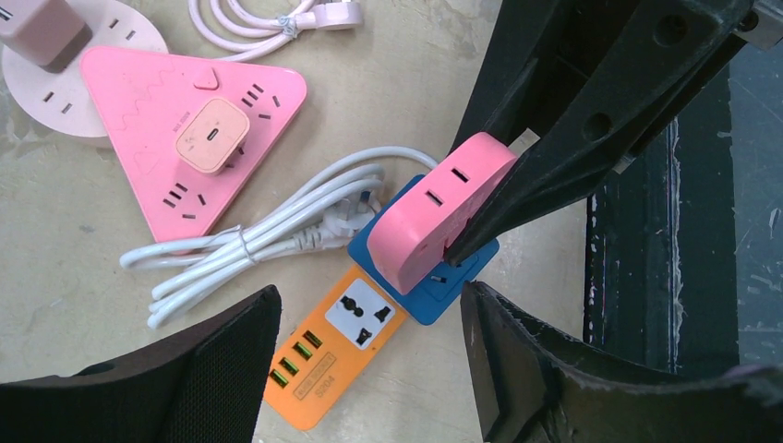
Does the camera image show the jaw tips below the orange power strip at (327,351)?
No.

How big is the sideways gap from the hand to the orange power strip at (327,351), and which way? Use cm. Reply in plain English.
The horizontal offset in the image from the tool tip to the orange power strip at (327,351) is 3.6 centimeters left.

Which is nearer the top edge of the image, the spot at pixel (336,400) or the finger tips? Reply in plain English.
The finger tips are nearer the top of the image than the spot at pixel (336,400).

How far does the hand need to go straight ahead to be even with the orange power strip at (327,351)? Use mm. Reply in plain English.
Along the gripper's pointing direction, the orange power strip at (327,351) lies ahead of the fingertips by 26 millimeters.

